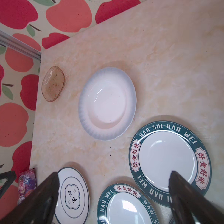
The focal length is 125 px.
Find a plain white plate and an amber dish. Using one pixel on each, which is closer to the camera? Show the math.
Plain white plate: at (107, 102), depth ≈ 42.6 cm
Amber dish: at (53, 83), depth ≈ 59.0 cm
Compare the depths: 42.6 < 59.0
Closer: plain white plate
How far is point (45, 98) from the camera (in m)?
0.591
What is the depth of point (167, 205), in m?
0.288
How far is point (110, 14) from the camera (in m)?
0.490
